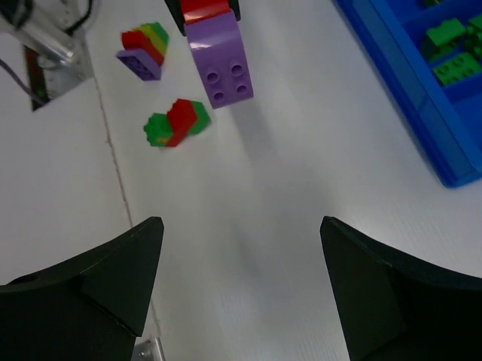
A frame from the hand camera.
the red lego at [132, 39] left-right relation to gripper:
left
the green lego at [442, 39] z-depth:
0.305 metres
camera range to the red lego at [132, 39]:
0.403 metres
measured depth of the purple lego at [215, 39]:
0.169 metres
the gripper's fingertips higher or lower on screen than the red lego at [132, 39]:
lower
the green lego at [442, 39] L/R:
right
